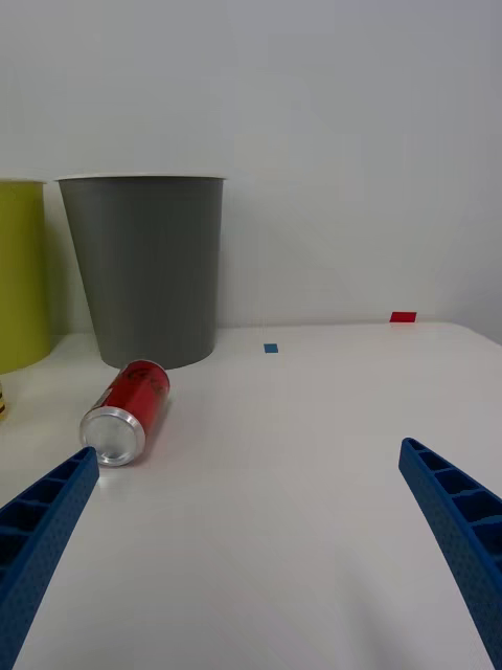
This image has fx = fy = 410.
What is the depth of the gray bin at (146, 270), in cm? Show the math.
True size ≈ 16.9 cm
Opposite edges: (80, 272), (218, 272)
Apparent size = 218 - 80 = 138 px
Depth = focal length · true size / apparent size = 410 · 16.9 / 138 = 50.2 cm
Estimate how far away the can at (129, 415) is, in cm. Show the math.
True size ≈ 5.1 cm
Opposite edges: (103, 394), (152, 433)
Apparent size = √((152 - 103)² + (433 - 394)²) = 63 px
Depth = focal length · true size / apparent size = 410 · 5.1 / 63 = 33.2 cm
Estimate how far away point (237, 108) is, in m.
0.579
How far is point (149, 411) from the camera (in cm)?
34.2
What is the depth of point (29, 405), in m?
0.432
